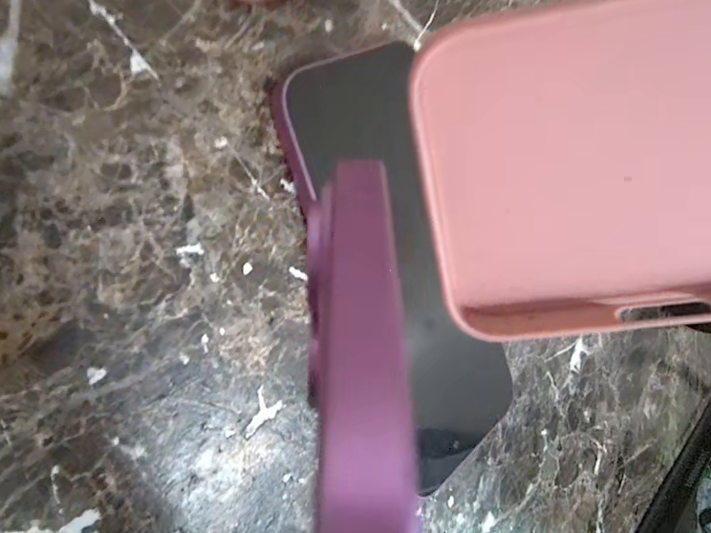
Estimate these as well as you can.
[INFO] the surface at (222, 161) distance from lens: 0.190 m
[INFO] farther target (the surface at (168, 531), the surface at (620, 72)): the surface at (168, 531)
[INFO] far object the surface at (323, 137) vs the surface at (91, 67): the surface at (323, 137)
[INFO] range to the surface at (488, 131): 0.140 m
